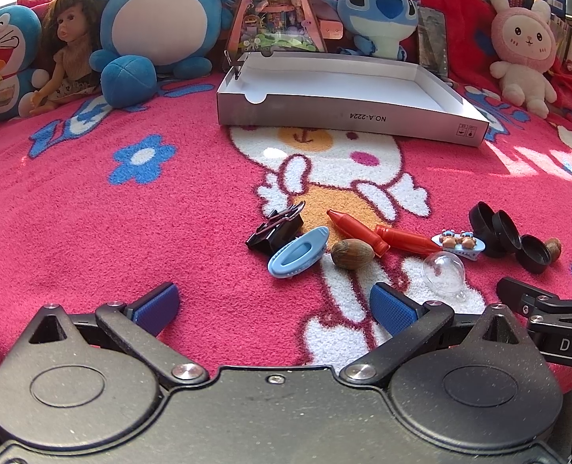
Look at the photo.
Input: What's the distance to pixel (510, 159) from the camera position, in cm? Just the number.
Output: 27.1
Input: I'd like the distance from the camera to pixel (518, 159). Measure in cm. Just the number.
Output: 27.1
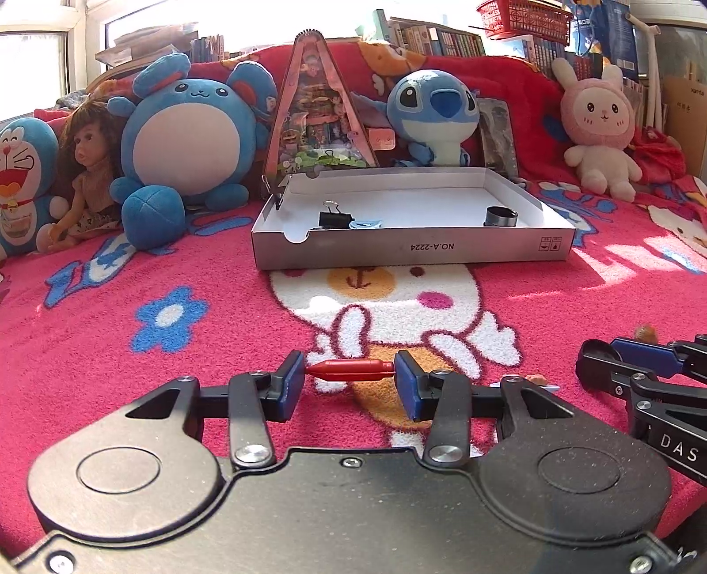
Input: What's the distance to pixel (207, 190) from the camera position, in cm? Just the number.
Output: 41.1
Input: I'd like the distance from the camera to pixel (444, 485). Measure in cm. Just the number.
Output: 5.0
